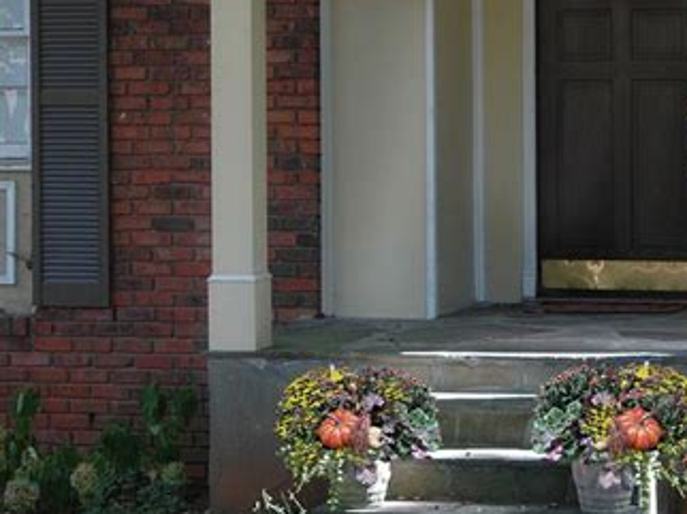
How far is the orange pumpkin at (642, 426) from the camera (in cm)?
879.7
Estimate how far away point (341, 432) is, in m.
9.070
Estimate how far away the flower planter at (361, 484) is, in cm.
923.4
